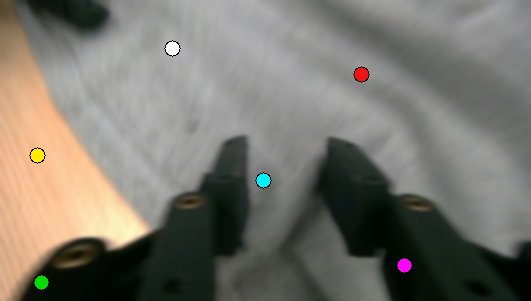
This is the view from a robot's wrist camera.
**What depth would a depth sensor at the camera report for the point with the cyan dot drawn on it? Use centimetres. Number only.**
10.7

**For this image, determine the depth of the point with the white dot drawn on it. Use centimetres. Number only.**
16.0

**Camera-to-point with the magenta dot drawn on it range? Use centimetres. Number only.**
5.9

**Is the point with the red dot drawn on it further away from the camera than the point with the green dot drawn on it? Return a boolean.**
true

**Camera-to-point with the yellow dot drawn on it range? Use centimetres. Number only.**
12.5

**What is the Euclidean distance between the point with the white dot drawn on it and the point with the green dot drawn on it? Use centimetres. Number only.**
13.9

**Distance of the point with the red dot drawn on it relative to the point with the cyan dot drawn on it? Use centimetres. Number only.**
8.9

